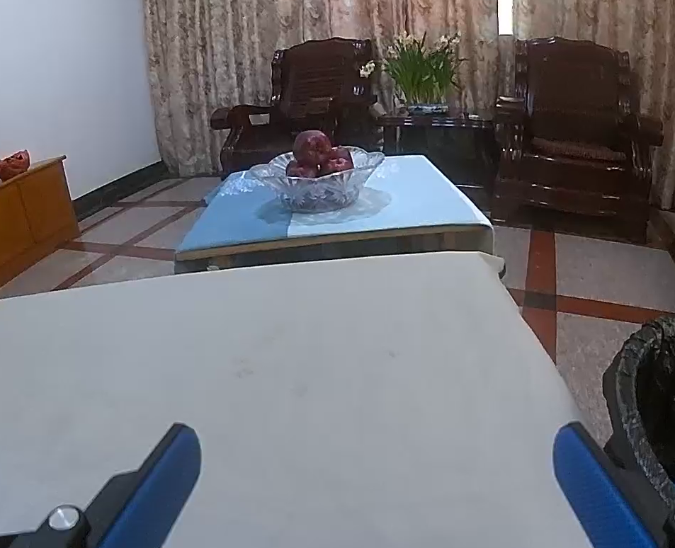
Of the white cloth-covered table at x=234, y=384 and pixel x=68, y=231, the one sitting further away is pixel x=68, y=231.
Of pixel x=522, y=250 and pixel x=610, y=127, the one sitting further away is pixel x=610, y=127.
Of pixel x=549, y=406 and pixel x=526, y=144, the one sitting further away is pixel x=526, y=144.
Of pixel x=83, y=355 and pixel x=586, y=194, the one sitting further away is pixel x=586, y=194.
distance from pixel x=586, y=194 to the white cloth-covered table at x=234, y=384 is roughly 1.97 metres
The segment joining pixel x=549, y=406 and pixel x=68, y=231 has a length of 3.21 metres.
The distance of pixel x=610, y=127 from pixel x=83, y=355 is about 2.64 metres.
